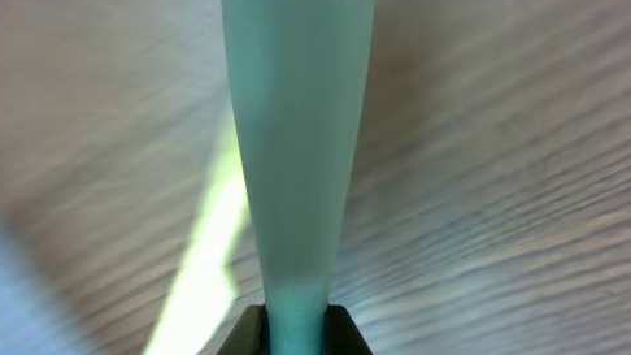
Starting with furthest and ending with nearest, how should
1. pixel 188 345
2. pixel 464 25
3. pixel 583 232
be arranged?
pixel 188 345 > pixel 583 232 > pixel 464 25

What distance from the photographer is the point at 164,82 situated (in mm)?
168

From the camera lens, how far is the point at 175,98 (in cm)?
17.0

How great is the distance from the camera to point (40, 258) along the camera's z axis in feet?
0.653

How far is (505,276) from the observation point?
0.647 feet

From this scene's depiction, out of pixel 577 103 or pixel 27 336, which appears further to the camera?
pixel 27 336

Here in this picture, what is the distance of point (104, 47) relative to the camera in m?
0.163

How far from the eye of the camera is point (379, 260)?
0.641 feet

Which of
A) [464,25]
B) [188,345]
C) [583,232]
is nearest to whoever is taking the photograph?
[464,25]

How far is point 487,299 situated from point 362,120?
105mm

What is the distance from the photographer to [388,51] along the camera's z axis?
0.163 m

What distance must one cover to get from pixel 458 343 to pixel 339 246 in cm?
8.0

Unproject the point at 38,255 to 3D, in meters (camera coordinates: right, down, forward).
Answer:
(-0.136, 0.038, 0.198)

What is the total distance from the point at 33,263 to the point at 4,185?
42 millimetres

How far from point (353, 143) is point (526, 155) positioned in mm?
70

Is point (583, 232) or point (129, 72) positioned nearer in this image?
point (129, 72)

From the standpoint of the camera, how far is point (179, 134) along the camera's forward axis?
17.6cm

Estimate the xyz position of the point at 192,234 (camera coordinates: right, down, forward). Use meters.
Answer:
(-0.057, 0.026, 0.193)

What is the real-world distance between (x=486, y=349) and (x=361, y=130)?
0.420 feet

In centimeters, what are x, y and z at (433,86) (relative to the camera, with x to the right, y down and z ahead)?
(4.6, -3.6, 16.7)

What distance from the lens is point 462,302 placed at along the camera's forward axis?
0.203 metres

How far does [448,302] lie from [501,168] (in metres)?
0.069

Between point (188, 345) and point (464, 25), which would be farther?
point (188, 345)
